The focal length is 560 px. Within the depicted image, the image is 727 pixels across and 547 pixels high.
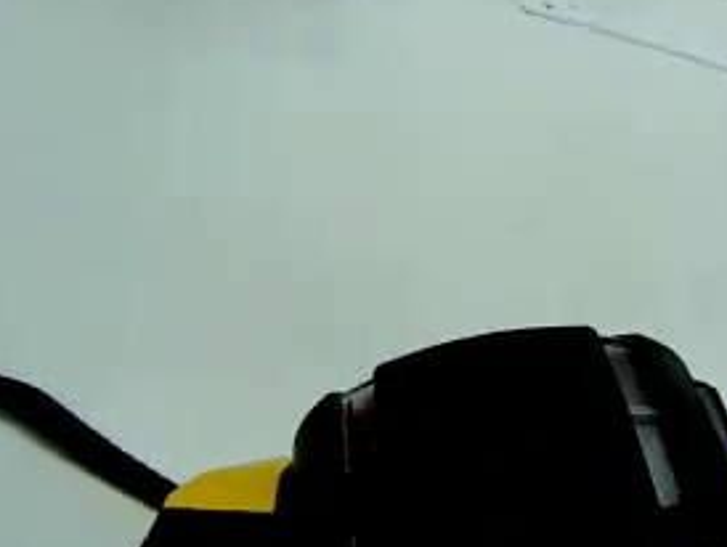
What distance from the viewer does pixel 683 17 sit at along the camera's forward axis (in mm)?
564

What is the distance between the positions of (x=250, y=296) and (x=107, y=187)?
0.275 feet

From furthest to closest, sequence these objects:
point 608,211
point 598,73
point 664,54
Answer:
point 664,54
point 598,73
point 608,211

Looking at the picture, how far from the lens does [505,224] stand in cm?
23.8

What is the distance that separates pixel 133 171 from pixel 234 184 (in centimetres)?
4.7

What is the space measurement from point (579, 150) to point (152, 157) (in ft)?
0.731

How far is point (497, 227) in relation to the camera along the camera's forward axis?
23.7cm

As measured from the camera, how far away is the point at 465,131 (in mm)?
283

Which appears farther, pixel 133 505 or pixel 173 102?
pixel 173 102

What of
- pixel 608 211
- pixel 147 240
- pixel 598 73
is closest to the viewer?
pixel 147 240

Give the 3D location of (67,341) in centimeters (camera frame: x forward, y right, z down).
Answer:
(17.1, -10.2, 2.5)

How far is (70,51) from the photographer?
282mm

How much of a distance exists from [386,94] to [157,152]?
0.423ft

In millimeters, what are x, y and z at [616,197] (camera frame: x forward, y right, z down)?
(265, 129, -38)

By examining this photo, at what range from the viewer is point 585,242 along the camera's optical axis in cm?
23.7

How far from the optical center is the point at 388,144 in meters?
0.265

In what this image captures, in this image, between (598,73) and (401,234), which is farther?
(598,73)

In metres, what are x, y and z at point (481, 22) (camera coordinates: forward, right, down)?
(0.394, 0.084, -0.191)

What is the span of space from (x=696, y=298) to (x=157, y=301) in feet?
0.729

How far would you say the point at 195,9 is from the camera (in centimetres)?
33.5

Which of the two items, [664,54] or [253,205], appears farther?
[664,54]

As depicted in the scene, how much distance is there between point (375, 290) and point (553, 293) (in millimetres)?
71

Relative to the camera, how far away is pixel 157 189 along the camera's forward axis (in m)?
0.222
